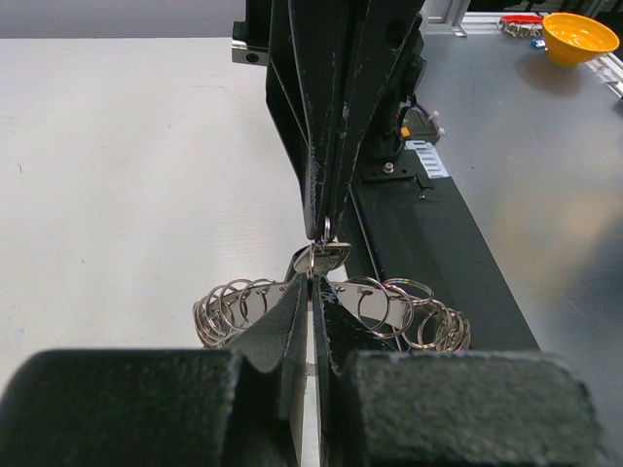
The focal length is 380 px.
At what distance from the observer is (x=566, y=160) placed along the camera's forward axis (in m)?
0.531

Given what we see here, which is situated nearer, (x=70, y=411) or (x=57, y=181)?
(x=70, y=411)

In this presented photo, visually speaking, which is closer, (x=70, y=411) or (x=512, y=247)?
(x=70, y=411)

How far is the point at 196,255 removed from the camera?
0.390 meters

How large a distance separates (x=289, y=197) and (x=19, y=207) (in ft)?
0.947

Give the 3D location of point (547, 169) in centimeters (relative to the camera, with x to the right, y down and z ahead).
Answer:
(32.0, -9.5, 51.7)

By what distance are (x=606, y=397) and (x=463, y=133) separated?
1.180 feet

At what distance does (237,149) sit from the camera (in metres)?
0.483

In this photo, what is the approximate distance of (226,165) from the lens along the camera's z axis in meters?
0.465

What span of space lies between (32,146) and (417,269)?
1.551 ft

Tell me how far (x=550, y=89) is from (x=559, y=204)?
26.7 centimetres

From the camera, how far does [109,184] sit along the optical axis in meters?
0.431

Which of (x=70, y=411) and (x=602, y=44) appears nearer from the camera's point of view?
(x=70, y=411)

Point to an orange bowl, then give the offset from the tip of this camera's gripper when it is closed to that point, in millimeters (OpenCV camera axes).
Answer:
(578, 34), offset (490, -394, 546)

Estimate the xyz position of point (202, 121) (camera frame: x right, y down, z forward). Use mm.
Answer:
(-147, -158, 507)

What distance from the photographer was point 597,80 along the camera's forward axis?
664mm

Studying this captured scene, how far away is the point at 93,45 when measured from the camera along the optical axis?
58.5 centimetres

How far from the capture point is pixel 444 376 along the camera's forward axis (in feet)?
0.106
